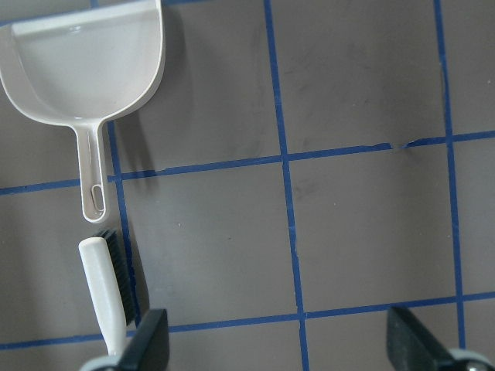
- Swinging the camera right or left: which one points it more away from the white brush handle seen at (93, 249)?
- right
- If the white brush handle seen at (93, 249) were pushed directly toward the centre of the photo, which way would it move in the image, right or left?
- right
